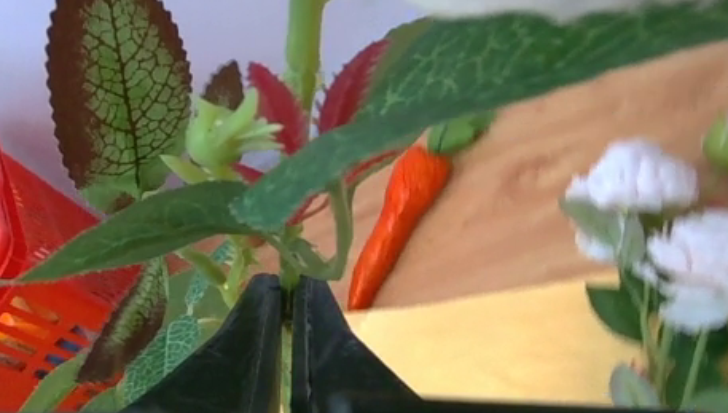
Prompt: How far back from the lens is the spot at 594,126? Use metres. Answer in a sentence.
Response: Measured from the camera, the spot at 594,126 is 0.486 m away.

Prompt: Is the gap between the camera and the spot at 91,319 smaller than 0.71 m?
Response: Yep.

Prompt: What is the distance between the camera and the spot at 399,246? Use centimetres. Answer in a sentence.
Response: The estimated depth of the spot at 399,246 from the camera is 53.5 cm.

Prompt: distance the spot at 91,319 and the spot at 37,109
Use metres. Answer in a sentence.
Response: The actual distance between the spot at 91,319 and the spot at 37,109 is close to 0.286 m.

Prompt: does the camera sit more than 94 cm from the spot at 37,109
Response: Nope.

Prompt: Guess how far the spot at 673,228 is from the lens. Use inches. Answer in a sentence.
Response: Looking through the camera, the spot at 673,228 is about 14.1 in away.

